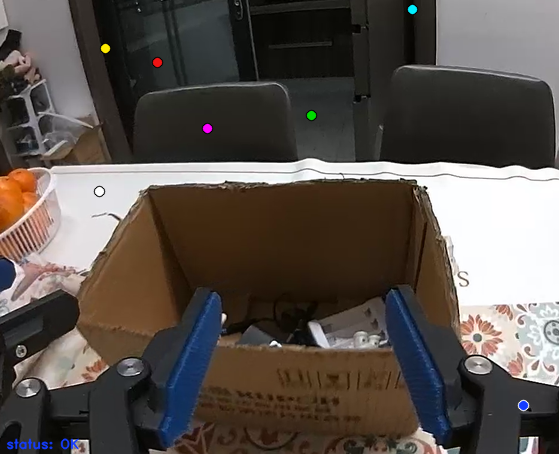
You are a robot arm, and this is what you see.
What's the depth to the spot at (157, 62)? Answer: ~59.6 inches
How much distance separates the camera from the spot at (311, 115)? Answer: ~99.2 inches
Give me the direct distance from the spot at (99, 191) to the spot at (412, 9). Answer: ~49.4 inches
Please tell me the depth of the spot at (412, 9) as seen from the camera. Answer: ~46.0 inches
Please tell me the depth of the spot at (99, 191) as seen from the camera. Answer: ~25.3 inches
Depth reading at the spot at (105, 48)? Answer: ~58.6 inches
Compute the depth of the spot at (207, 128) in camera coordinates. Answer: ~27.5 inches
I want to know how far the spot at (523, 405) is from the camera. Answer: ~2.6 inches
